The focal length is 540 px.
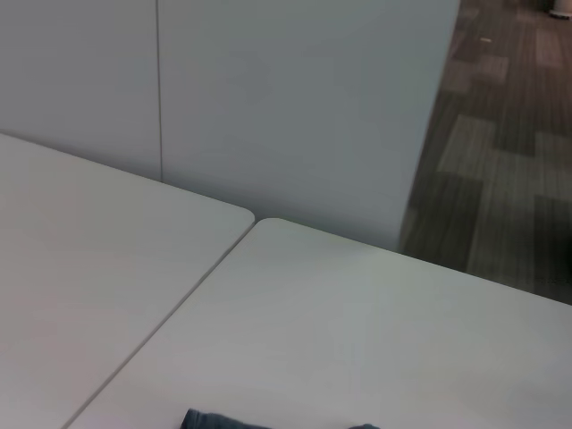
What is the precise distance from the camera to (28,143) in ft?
3.12

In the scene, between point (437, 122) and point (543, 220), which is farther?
point (437, 122)

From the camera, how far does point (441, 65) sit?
2.161ft

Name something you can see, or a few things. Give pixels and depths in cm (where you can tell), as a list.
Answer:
- table (312,331): 61.6 cm
- pale wall panel (295,107): 75.0 cm
- dark floor (519,133): 311.2 cm
- shorts (222,420)

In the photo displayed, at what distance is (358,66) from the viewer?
2.268 feet

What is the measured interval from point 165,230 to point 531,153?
8.582 feet

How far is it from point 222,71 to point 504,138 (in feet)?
8.63

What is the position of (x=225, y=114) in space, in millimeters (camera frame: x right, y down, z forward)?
(-79, -151, 796)

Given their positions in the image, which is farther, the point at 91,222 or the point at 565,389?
the point at 91,222

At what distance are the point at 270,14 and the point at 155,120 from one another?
0.25 m

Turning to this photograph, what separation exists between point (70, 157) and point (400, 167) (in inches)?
21.57

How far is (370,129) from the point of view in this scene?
2.385 ft

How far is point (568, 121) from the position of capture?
3337mm

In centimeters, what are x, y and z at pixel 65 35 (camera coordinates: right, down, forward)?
(-32.0, -27.4, 82.2)

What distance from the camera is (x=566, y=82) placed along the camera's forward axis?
4039 mm

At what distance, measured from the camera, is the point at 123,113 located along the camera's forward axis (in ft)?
2.82

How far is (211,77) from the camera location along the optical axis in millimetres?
775

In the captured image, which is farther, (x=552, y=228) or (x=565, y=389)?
(x=552, y=228)
